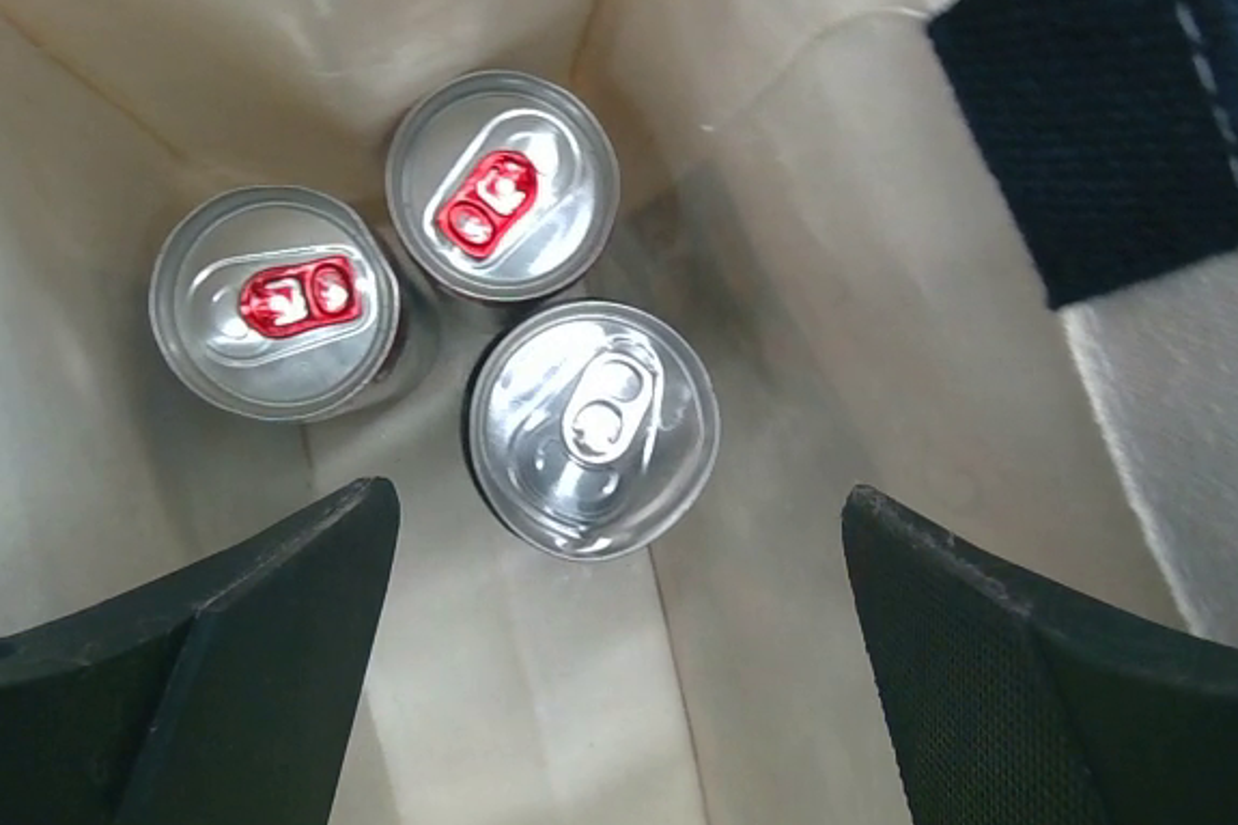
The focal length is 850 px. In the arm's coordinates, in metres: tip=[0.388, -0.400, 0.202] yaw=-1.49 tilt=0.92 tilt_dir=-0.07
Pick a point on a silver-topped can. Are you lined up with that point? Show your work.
Silver-topped can: pixel (591, 408)
Spot straight below the gripper: (587, 488)
Gap right in the image ≈ 0.000 m
Gap up in the image ≈ 0.017 m
Image right, in the arm's axes = (cos(yaw), sin(yaw)) = (cos(-1.49), sin(-1.49)) = (0.081, -0.997)
Image up, in the arm's axes = (-sin(yaw), cos(yaw)) = (0.997, 0.081)
Move = gap right * image right + gap up * image up = 0.000 * (0.081, -0.997) + 0.017 * (0.997, 0.081) = (0.017, 0.001) m
Goal = tip + move = (0.388, -0.400) + (0.017, 0.001) = (0.405, -0.399) m
Distance to move = sqrt(0.017^2 + 0.001^2) = 0.017 m
Lined up (within 0.02 m)? 0.017 < 0.02, so yes
